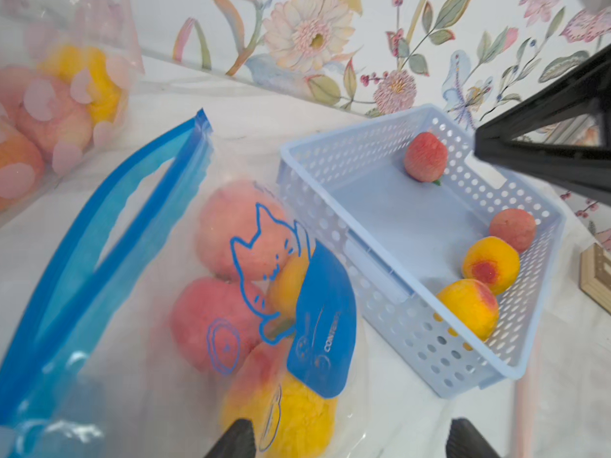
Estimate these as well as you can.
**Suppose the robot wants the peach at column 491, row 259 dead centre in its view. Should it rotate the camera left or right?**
right

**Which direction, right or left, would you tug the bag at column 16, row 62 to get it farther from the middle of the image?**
left

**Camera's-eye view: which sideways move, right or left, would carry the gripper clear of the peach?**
left

